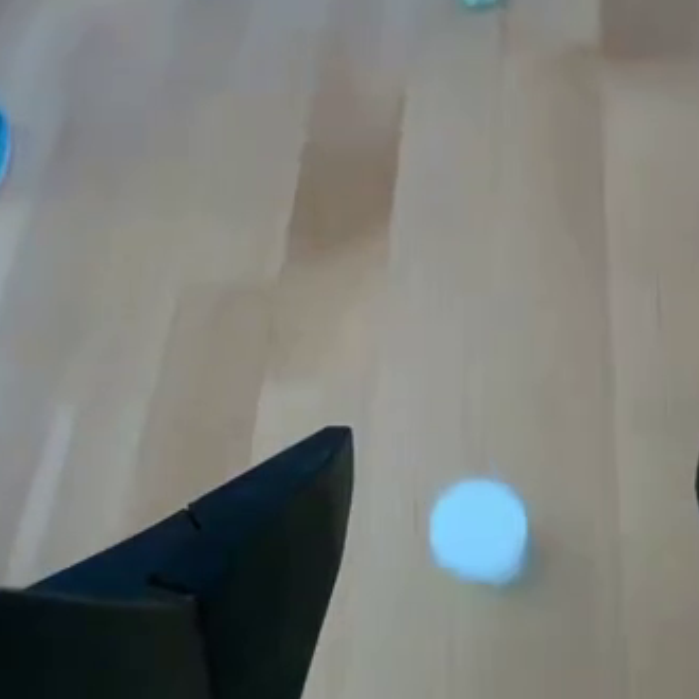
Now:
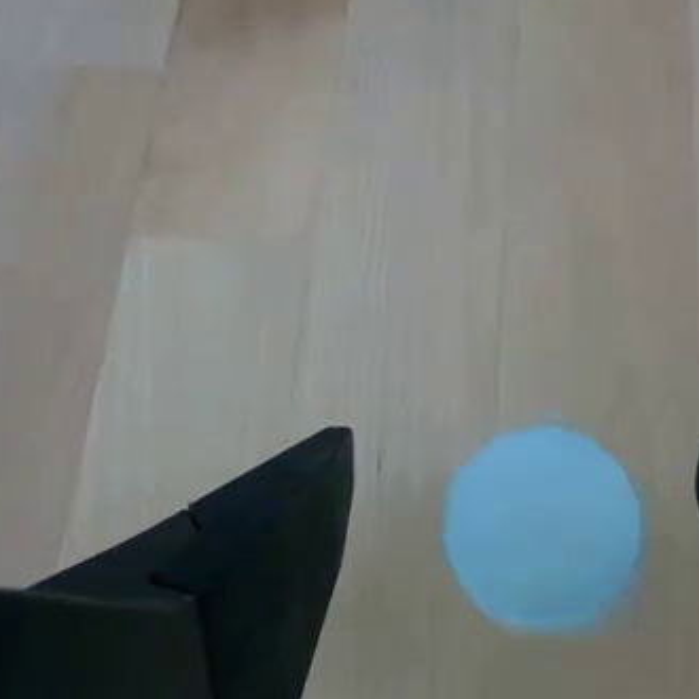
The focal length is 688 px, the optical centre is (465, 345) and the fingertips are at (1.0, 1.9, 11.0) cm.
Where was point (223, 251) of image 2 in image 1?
[317, 389]
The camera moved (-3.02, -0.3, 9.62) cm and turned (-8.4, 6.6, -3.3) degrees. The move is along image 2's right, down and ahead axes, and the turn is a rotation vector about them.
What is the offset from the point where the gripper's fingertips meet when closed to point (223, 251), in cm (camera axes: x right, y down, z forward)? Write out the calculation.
In image 1: (317, 389)
Lens distortion: small, but there's too little parallax to triangulate reliably
Depth ≈ 16.9 cm
Right of the camera = (x - centre x) * depth / focal length = (223 - 465) * 16.9 / 688 = -5.9 cm
Down from the camera = (y - centre y) * depth / focal length = (251 - 345) * 16.9 / 688 = -2.3 cm
From the fingertips = (right, down, depth) - fingertips = (-5.9, -2.3, 16.9) - (1.0, 1.9, 11.0) = (-6.9, -4.2, 5.9) cm
Is that point where the fingertips would close? no
